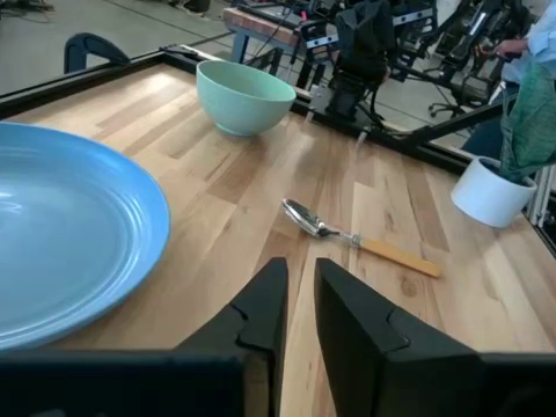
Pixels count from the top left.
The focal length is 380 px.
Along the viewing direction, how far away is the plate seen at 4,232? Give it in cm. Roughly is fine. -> approx. 28 centimeters
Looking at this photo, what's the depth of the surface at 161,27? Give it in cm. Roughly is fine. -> approx. 422 centimeters
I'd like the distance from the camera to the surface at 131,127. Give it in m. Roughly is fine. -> approx. 0.48 meters
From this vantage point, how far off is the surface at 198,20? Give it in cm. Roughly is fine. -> approx. 488 centimeters
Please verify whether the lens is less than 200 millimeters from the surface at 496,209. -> no
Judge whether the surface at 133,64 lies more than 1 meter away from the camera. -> no
